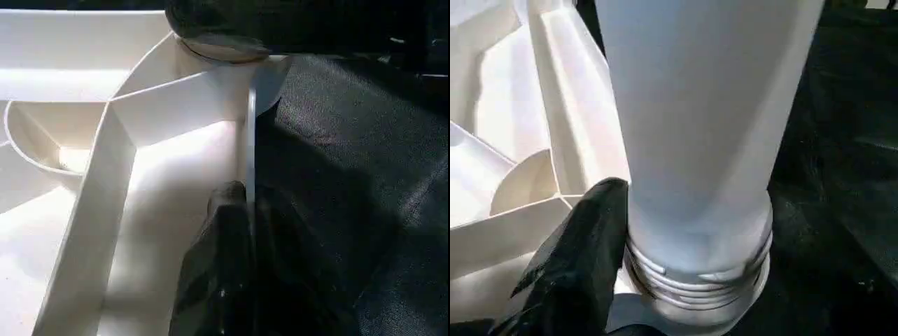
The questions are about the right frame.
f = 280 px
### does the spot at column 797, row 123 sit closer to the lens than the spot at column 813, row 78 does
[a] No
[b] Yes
b

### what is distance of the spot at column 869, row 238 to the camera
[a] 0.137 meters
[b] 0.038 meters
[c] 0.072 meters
a

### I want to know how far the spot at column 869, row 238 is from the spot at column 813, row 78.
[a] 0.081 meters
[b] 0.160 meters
b

